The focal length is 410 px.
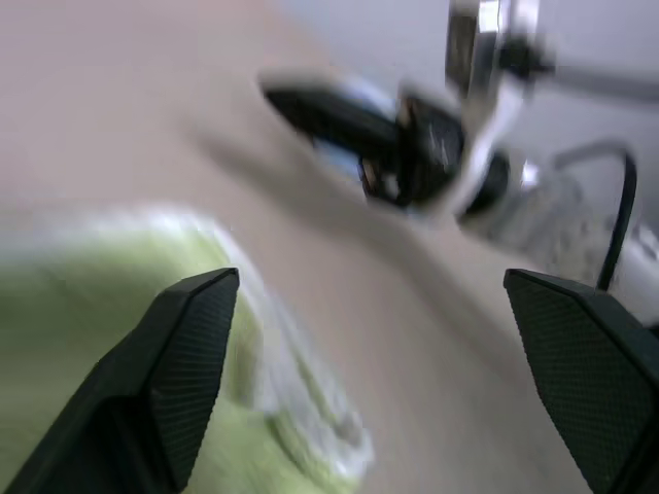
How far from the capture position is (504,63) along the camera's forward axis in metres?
0.194

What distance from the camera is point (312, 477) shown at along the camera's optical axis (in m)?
0.161

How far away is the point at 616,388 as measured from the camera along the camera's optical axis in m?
0.065

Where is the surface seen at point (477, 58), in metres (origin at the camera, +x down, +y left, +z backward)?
(-0.094, -0.072, -0.198)

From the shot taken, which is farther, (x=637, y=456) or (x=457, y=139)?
(x=457, y=139)

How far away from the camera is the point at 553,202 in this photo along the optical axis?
10.30 inches

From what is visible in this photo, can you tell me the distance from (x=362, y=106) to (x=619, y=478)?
18.6cm

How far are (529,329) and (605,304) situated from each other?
0.070ft

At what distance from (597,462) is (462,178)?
172mm

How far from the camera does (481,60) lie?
0.197 meters

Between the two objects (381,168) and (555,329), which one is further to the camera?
(381,168)

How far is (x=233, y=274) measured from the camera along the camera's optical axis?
104 mm

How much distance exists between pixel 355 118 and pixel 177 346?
165 millimetres

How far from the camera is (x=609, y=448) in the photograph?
6.6 centimetres

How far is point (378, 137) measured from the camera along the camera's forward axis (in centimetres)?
20.9

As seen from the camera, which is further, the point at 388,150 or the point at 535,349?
the point at 388,150

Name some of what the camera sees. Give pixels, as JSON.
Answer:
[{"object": "towel", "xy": [98, 308]}]

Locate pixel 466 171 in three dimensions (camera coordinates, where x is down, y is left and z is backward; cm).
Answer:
(-4.2, -7.5, -22.1)
